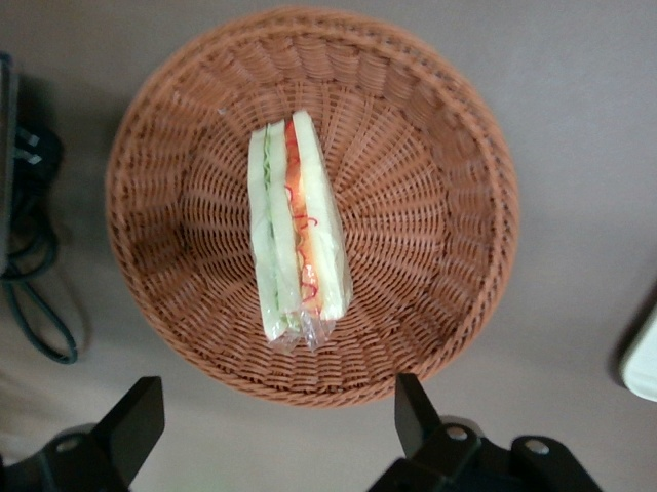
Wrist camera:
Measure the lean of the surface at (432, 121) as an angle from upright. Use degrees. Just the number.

28

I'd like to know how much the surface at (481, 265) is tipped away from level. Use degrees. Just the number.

67

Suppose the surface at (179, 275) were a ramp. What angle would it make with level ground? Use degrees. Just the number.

62

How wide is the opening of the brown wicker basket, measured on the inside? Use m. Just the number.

0.27

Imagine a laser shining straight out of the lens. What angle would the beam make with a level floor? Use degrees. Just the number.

70

